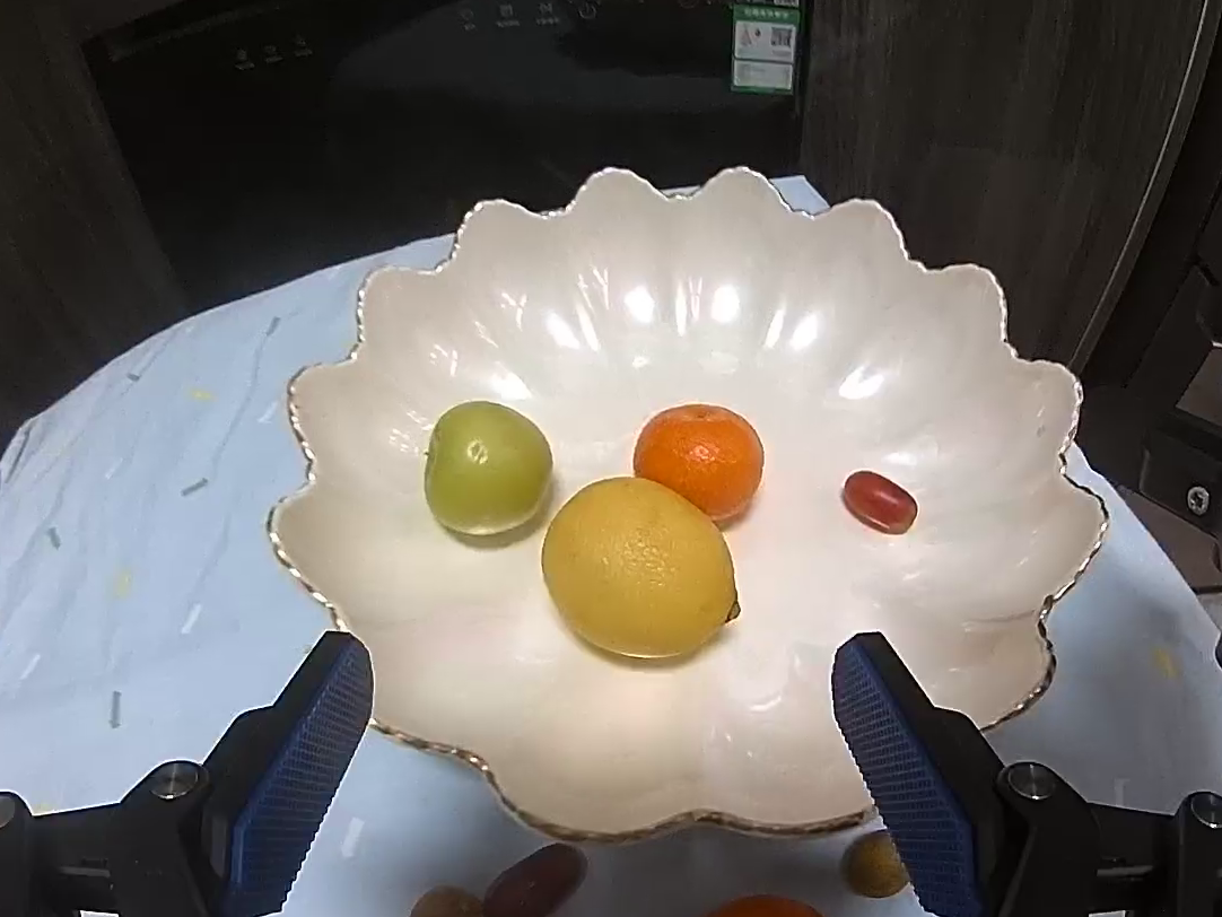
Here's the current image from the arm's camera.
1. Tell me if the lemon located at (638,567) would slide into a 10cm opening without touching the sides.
yep
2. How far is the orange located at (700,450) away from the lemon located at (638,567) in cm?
5.8cm
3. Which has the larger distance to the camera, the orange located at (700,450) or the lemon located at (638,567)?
the orange
